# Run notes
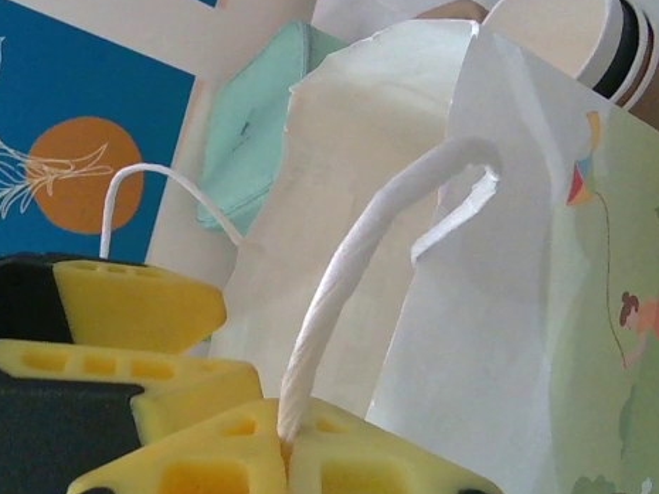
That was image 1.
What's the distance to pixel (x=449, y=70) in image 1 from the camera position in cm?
19.1 centimetres.

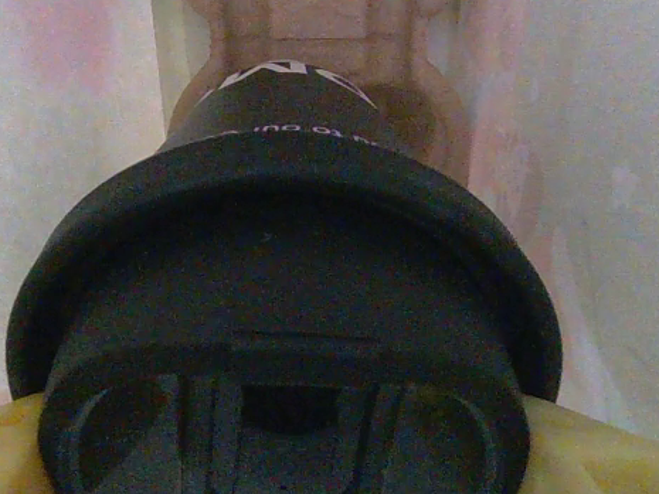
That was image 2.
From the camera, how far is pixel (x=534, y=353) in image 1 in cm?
17.0 centimetres.

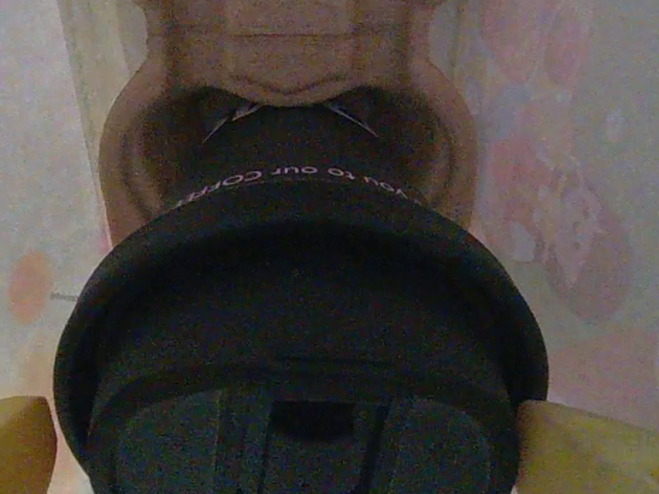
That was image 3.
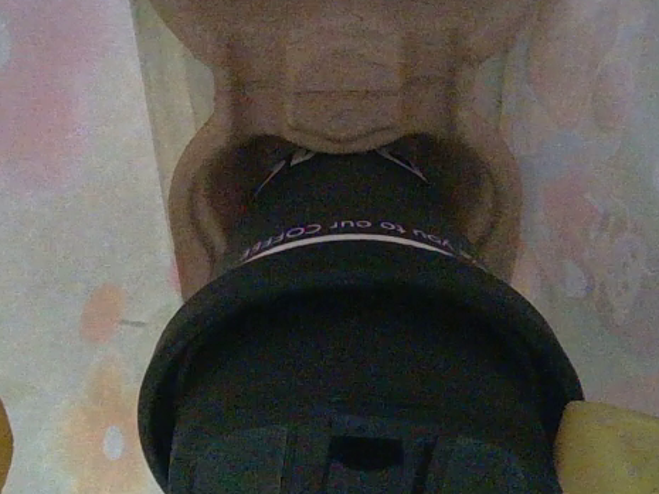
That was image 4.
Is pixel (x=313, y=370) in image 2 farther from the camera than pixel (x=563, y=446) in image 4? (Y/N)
N.

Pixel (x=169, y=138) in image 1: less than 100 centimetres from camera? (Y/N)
Y.

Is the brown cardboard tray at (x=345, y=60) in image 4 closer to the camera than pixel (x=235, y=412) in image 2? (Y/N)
N.

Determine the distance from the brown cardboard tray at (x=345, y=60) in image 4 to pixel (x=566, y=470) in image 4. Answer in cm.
10.3 centimetres.

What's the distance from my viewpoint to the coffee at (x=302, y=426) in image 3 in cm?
7.7 centimetres.

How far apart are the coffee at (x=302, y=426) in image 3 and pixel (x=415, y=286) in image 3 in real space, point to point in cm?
2.6 centimetres.

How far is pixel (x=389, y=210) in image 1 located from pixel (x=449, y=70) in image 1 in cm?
12.0 centimetres.

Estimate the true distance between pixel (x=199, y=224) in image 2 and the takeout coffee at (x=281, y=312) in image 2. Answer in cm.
2.0 centimetres.

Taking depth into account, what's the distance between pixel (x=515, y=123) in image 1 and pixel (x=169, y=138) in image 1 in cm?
70.7 centimetres.

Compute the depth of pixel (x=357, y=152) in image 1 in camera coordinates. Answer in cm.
25.4 centimetres.

